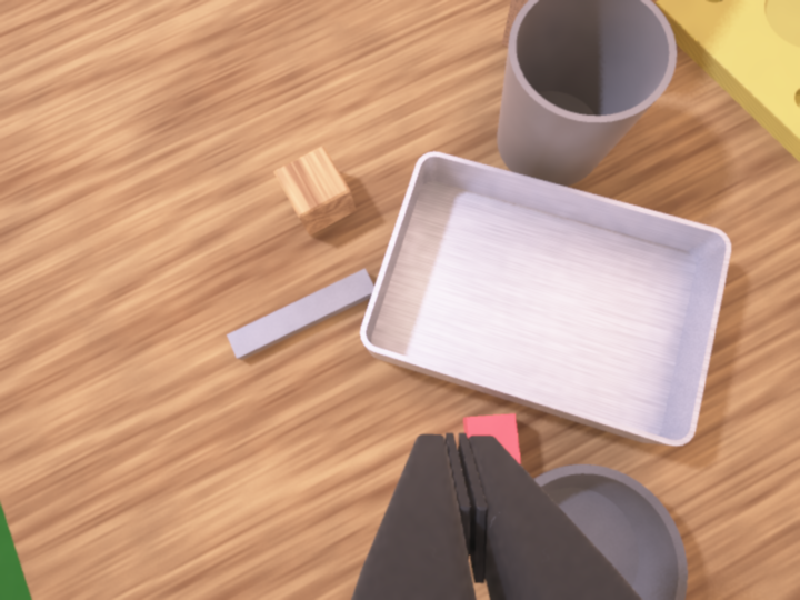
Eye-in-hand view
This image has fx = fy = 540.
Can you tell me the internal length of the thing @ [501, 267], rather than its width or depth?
~16 cm
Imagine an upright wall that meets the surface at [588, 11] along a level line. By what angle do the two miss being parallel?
~4 deg
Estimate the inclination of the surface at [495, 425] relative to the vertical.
~90 deg
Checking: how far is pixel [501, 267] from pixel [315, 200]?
~11 cm
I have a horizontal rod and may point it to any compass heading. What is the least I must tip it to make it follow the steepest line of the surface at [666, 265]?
~0 deg
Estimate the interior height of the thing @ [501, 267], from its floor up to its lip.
~3 cm
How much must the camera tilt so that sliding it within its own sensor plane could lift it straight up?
~77 deg
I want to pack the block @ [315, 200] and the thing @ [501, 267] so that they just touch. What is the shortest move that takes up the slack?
~3 cm
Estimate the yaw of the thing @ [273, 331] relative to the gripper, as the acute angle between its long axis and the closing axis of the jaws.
~27 deg
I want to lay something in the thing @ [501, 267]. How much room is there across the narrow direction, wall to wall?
~11 cm
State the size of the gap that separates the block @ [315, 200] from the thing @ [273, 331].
~3 cm
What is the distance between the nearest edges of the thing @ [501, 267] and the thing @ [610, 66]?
~1 cm
